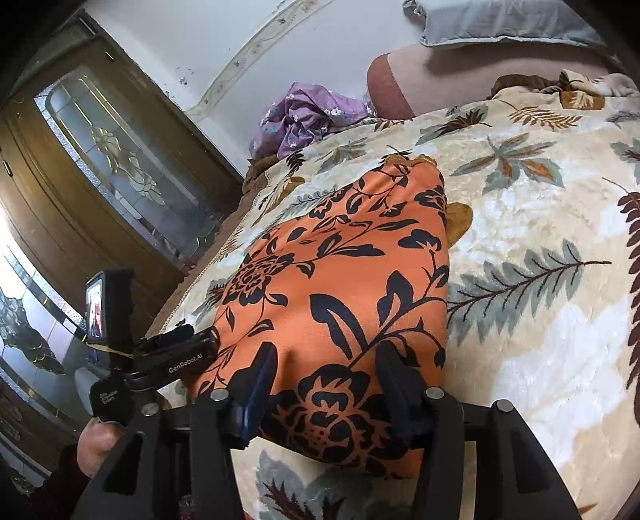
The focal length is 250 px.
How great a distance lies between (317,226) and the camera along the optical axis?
270 millimetres

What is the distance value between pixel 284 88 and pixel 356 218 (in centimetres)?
94.3

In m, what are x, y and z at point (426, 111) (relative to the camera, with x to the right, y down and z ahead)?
(0.254, -0.367, 0.472)

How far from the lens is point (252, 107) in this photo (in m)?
0.96

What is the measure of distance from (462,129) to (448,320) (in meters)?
0.36

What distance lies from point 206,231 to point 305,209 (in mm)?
820

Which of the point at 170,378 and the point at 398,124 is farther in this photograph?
the point at 398,124

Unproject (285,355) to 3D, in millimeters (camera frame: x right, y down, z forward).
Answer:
(-20, 55, 134)

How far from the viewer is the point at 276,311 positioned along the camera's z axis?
166 mm

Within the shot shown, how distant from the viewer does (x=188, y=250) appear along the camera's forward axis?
1.00m

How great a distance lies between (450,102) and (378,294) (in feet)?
1.83

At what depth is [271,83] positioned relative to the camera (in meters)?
0.84

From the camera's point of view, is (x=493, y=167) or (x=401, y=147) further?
(x=401, y=147)

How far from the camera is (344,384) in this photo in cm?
11.1

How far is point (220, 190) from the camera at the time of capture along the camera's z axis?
1.15 meters

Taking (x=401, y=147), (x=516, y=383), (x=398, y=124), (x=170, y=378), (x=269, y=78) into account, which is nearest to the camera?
(x=516, y=383)

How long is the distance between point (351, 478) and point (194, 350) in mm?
155

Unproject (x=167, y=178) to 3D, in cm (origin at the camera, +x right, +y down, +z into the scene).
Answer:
(-70.7, -39.5, 93.6)

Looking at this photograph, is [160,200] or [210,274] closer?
[210,274]

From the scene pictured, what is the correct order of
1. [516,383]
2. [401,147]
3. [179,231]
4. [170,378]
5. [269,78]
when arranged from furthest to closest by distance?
[179,231] → [269,78] → [401,147] → [170,378] → [516,383]

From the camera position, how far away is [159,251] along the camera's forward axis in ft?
2.93

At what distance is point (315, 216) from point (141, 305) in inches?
36.44

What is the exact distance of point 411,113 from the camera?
49.9 centimetres
